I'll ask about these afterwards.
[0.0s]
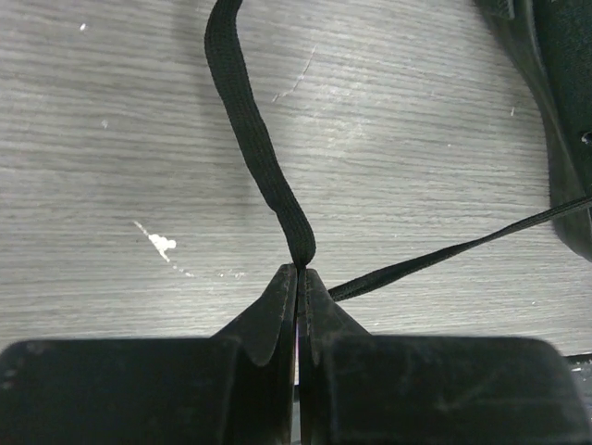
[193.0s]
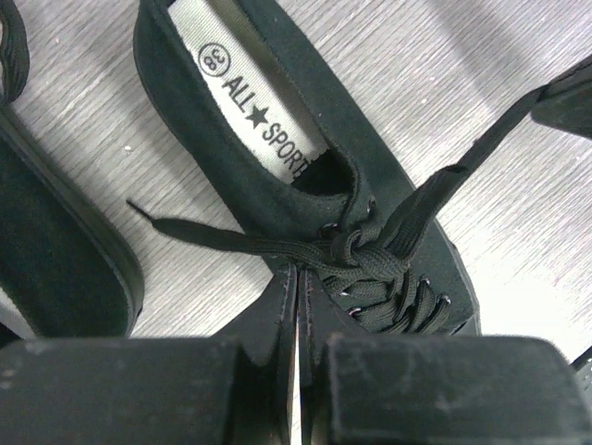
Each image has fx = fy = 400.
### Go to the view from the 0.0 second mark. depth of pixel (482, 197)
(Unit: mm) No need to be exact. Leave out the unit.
202

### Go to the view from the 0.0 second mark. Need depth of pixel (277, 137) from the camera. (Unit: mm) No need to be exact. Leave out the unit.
158

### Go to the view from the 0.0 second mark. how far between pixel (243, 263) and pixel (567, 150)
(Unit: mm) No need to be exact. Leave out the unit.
148

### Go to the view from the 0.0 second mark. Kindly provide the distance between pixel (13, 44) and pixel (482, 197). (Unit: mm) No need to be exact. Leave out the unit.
202

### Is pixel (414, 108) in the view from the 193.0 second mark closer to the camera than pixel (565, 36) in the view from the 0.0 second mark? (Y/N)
N

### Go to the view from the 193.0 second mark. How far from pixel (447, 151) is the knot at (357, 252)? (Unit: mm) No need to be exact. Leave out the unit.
113

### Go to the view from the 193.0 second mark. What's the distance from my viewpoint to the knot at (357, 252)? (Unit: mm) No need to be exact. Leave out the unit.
138

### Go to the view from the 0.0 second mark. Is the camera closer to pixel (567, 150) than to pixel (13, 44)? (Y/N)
N

